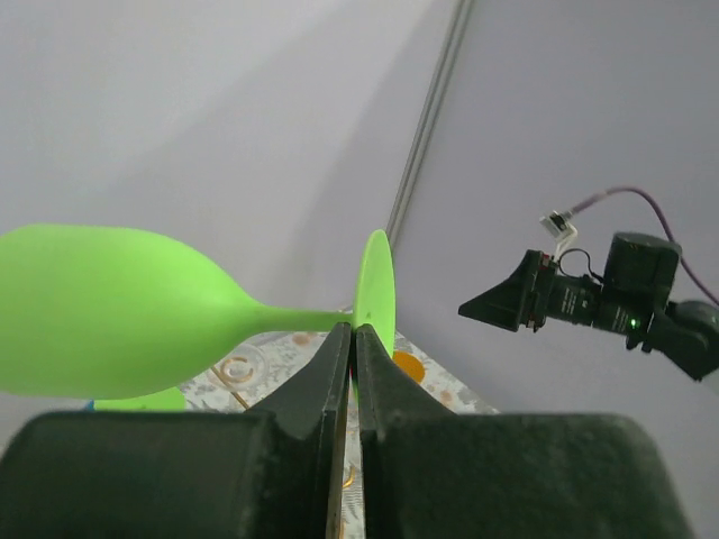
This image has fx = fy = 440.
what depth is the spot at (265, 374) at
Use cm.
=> 92.4 centimeters
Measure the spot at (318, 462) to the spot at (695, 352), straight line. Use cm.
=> 54.5 centimeters
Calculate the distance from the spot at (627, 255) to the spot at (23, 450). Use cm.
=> 54.8 centimeters
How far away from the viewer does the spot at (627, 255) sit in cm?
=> 47.8 centimeters
